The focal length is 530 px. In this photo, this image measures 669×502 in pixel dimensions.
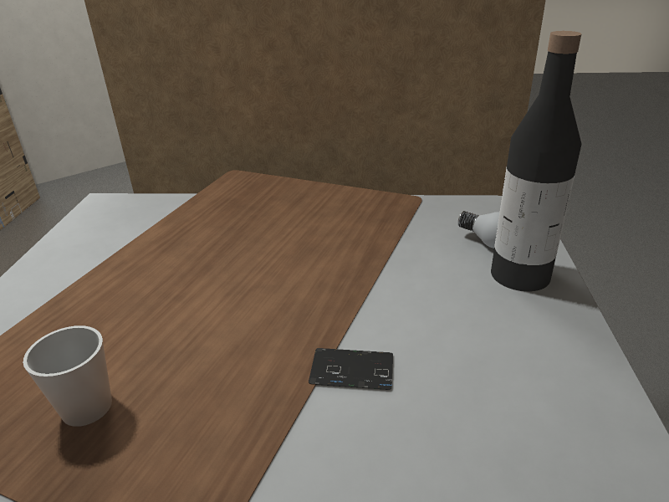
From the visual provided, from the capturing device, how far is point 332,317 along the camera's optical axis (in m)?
0.635

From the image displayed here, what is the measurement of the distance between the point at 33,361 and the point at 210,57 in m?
0.687

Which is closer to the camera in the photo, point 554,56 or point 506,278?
point 554,56

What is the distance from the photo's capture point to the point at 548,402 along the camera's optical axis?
0.517 metres

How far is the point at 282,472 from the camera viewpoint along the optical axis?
0.461 m

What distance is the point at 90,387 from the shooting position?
19.22 inches

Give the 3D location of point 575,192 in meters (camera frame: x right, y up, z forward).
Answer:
(1.241, 0.299, 2.713)

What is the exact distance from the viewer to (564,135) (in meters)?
0.569

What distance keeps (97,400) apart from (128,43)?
73.9 centimetres

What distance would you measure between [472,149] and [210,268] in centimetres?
59.1

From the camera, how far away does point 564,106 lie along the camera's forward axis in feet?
1.853

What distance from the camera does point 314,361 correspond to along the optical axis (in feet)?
1.878

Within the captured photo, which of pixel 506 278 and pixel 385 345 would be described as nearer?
pixel 385 345

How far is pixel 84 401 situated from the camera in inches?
19.30

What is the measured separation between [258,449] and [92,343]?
0.639 ft

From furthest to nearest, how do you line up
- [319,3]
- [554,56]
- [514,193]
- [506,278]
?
[319,3] → [506,278] → [514,193] → [554,56]

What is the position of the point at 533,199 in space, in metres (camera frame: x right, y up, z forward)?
(0.228, 0.059, 0.604)

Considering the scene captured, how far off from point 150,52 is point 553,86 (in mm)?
753

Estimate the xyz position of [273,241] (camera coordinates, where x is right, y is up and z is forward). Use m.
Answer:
(-0.091, 0.014, 0.792)

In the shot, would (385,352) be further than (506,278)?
No

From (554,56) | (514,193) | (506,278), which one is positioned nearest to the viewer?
(554,56)

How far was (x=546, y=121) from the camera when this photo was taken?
22.41 inches

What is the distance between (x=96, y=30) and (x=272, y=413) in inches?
32.66
